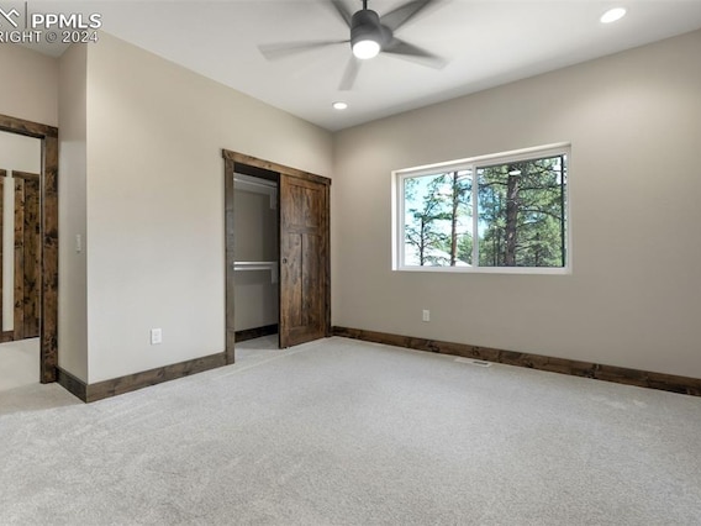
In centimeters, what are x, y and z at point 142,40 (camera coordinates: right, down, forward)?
(-165, -176, 286)

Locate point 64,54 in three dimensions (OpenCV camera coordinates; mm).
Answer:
(-2360, -1716, 2970)

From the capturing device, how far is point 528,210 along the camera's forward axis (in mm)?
3712

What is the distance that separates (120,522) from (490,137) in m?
4.06

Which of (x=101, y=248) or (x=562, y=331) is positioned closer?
(x=101, y=248)

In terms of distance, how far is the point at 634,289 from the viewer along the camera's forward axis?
3.09m

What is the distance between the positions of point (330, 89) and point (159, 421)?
10.9ft

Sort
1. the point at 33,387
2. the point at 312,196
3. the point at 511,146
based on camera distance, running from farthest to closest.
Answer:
the point at 312,196, the point at 511,146, the point at 33,387

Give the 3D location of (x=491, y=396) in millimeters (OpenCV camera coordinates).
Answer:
(1065, 1012, 2794)

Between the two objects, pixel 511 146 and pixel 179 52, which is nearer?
pixel 179 52

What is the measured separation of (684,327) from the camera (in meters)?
2.90

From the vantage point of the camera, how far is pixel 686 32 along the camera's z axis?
287 cm

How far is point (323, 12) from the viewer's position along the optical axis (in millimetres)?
2557

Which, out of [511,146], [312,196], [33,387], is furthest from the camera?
[312,196]

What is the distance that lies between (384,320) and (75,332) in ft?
10.3

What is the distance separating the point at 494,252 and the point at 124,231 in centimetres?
347

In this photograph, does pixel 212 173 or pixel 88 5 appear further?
pixel 212 173

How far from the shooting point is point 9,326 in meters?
4.61

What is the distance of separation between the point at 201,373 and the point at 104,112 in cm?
231

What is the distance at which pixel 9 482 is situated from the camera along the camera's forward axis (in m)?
1.64

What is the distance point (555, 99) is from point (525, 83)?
1.15 ft

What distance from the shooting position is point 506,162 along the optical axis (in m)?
3.83

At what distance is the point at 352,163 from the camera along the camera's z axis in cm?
490
